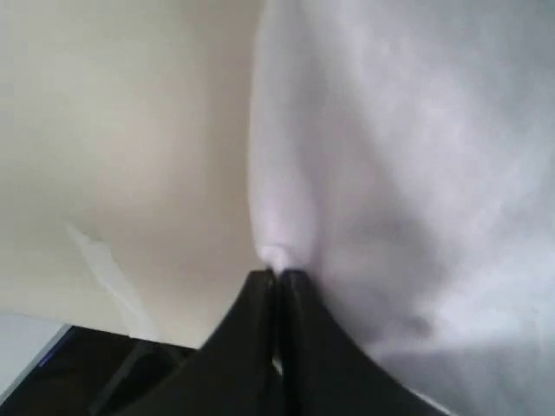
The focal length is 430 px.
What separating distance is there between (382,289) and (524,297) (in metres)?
0.04

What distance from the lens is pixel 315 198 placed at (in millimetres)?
131

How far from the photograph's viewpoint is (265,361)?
0.08m

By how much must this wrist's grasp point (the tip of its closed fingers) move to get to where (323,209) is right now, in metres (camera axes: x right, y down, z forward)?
(0.013, -0.026, 0.012)

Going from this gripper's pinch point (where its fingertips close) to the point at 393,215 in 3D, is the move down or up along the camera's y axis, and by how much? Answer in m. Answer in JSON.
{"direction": "up", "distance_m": 0.024}

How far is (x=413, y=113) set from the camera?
11.1 cm

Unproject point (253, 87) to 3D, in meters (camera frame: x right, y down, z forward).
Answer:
(-0.006, -0.029, 0.123)

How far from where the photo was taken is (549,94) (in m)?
0.10

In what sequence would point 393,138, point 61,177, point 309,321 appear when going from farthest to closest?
point 61,177, point 393,138, point 309,321

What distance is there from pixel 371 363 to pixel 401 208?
0.06 metres

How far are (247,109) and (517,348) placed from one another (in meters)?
0.11

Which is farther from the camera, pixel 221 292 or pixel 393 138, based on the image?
pixel 221 292

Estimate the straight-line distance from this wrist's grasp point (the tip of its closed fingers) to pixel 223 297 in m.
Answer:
0.07

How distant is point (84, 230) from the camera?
193 millimetres

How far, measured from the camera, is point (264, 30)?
114 mm

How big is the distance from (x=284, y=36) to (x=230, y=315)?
0.234ft

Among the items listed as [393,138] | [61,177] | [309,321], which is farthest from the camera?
[61,177]

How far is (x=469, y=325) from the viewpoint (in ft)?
0.43

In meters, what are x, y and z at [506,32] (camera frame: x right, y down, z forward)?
(0.051, -0.035, 0.095)

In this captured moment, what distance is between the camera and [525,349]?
0.13 metres

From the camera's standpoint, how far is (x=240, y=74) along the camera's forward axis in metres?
0.12

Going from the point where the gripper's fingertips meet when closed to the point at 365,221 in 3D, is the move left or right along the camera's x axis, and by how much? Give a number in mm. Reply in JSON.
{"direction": "right", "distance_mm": 25}

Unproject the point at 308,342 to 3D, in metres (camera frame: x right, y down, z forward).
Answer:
(0.006, 0.029, 0.080)

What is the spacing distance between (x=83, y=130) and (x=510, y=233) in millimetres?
145

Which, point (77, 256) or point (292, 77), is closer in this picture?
point (292, 77)

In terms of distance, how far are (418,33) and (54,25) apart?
4.40 inches
